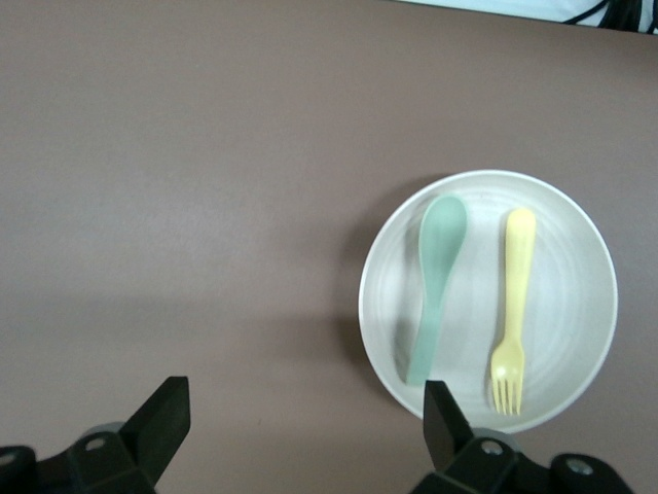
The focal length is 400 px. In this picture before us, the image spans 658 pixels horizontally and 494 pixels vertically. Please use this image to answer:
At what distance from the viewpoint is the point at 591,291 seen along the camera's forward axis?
321mm

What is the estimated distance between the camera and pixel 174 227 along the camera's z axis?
0.309 meters

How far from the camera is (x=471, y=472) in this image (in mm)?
93

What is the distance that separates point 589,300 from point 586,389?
0.078m

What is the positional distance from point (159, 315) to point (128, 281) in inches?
1.42

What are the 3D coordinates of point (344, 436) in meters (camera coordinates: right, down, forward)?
(0.010, 0.150, 0.321)

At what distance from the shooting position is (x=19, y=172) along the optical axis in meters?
0.302

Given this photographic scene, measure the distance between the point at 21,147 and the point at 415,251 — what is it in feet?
1.037

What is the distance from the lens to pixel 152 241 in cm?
30.9

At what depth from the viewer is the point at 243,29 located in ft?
1.018

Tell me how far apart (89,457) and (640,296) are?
1.303 ft

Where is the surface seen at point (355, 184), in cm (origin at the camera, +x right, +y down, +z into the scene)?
(1.8, -5.3, 31.7)

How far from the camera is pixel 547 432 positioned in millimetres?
331

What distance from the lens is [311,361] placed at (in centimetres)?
31.8

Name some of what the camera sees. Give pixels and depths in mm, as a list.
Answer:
- plate (475, 309): 324 mm
